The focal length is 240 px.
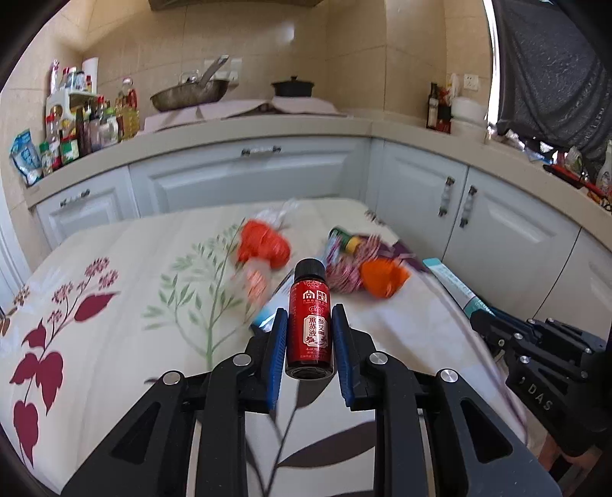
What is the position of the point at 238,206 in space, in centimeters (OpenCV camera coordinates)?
(-14.2, -10.1, 44.9)

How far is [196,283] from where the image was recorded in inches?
10.00

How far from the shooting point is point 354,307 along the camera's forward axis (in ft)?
0.76

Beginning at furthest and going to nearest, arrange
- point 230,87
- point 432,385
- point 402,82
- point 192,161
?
point 230,87, point 402,82, point 192,161, point 432,385

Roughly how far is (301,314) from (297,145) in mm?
659

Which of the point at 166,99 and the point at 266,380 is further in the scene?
the point at 166,99

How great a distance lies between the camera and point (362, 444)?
120 millimetres

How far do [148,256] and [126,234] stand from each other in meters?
0.14

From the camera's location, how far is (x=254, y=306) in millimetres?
231

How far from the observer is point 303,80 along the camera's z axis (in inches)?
38.93

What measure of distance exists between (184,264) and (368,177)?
746mm

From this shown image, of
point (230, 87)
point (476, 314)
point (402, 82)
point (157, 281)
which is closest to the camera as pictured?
point (476, 314)

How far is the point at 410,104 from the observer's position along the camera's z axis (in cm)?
80.1

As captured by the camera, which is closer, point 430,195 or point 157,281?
point 157,281

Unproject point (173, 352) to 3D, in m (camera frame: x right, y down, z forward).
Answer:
(-0.123, 0.087, 0.174)

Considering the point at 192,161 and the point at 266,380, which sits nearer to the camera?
the point at 266,380

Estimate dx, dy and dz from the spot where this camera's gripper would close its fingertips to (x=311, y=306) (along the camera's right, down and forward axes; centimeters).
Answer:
(0.1, -1.1, -1.9)

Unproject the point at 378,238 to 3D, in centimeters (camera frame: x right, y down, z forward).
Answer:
(8.5, -2.3, 28.4)

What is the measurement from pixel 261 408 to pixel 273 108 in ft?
2.44

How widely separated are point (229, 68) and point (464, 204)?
1.08 meters

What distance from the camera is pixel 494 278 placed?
0.47 metres

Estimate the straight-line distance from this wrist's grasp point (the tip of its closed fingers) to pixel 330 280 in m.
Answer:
0.11

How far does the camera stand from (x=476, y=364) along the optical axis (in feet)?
0.54

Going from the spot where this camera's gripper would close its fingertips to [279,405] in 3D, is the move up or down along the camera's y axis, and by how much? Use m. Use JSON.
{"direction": "down", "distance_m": 0.075}

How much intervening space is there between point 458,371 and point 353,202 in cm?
38.7

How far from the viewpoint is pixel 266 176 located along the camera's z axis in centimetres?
67.0

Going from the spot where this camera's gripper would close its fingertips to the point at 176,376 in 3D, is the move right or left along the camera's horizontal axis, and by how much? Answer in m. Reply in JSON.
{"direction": "left", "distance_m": 0.046}
